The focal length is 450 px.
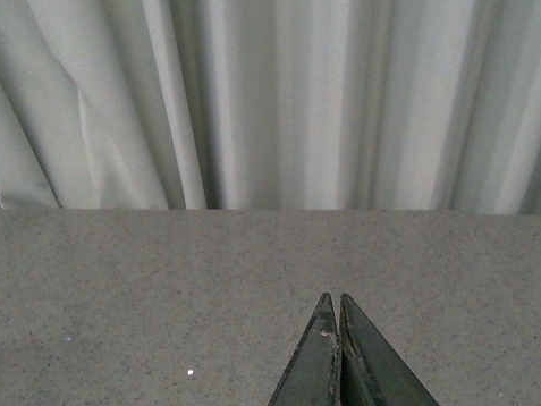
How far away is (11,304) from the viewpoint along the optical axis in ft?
1.620

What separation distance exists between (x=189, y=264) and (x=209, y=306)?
0.250 ft

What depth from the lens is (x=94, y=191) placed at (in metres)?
0.652

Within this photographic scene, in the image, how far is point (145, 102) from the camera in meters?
0.585

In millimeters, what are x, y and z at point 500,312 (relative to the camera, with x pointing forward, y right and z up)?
(462, 241, -115)

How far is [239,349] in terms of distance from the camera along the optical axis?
1.418ft

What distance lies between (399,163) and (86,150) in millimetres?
428

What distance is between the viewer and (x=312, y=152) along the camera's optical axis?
620mm

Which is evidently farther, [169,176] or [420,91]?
[169,176]

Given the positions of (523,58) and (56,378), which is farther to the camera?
(523,58)

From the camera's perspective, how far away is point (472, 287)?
0.494m

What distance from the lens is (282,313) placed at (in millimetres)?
470

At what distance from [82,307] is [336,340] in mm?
465

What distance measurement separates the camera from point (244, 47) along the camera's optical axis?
53.9 centimetres

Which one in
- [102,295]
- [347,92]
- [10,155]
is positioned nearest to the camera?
[102,295]

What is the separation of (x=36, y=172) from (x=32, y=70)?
0.140 meters

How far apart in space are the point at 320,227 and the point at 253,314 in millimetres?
178

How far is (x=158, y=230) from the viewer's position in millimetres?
602

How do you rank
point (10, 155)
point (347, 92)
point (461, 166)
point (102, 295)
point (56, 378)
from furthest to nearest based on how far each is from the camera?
1. point (461, 166)
2. point (10, 155)
3. point (347, 92)
4. point (102, 295)
5. point (56, 378)

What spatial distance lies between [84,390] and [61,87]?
37.0cm

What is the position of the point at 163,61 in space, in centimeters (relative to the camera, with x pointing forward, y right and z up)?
(51.9, -12.1, 16.1)

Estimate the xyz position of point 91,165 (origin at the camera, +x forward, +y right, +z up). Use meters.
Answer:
(0.620, -0.243, 0.052)

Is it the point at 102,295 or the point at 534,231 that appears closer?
the point at 102,295
